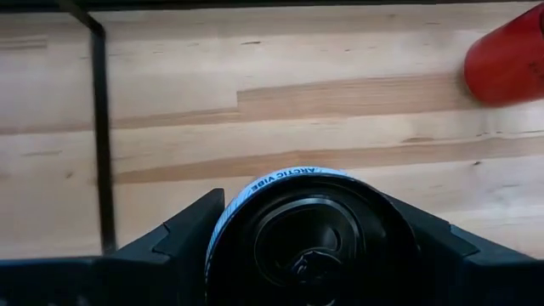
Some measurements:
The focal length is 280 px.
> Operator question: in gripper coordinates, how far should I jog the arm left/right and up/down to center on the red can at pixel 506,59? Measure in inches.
6.3 right and 1.9 up
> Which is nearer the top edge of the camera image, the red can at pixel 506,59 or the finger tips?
the red can at pixel 506,59
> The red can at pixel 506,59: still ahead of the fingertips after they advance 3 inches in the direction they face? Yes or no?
yes
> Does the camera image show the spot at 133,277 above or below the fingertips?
below
